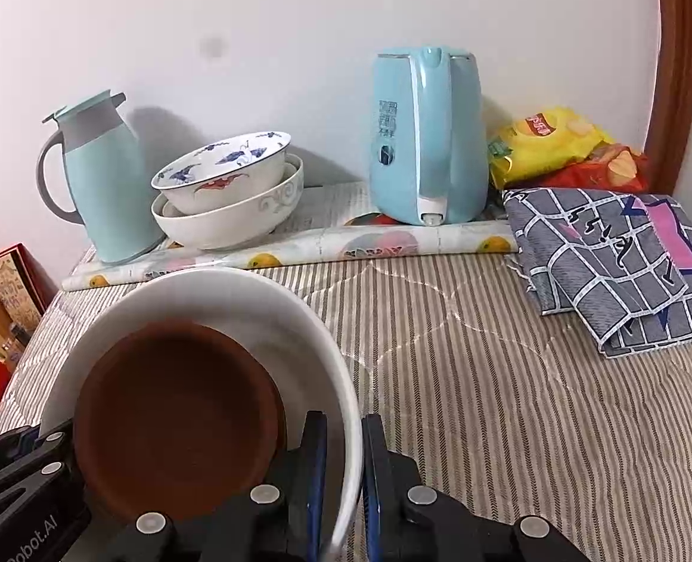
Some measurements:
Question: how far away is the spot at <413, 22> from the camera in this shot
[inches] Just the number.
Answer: 15.4

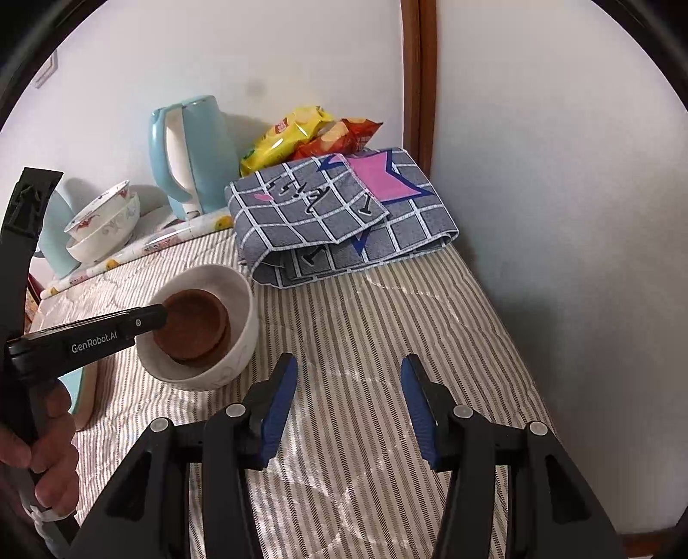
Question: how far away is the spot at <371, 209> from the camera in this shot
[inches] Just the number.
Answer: 12.2

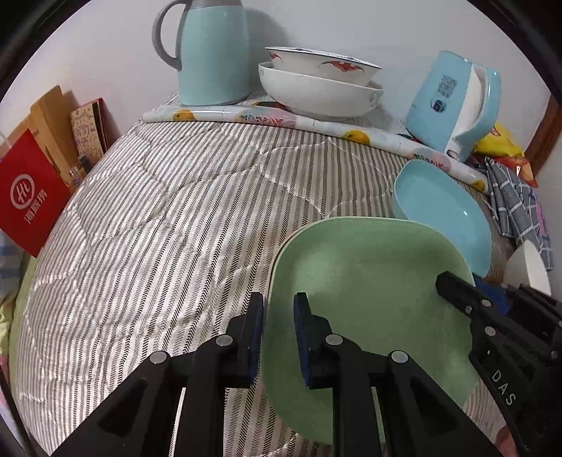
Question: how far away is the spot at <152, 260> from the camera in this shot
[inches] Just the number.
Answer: 6.1

